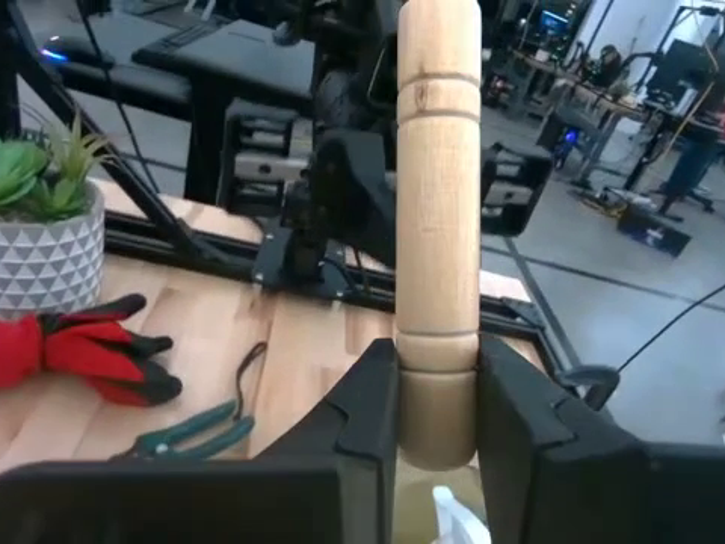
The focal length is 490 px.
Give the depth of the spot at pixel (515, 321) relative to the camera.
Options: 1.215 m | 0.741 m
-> 0.741 m
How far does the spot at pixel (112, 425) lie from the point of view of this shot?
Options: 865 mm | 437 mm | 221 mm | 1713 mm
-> 437 mm
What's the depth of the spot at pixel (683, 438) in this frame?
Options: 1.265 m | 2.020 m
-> 2.020 m
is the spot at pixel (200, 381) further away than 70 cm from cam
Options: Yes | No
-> No
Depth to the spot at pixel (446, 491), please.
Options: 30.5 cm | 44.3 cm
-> 30.5 cm
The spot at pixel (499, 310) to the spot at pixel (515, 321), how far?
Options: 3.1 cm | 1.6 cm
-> 3.1 cm
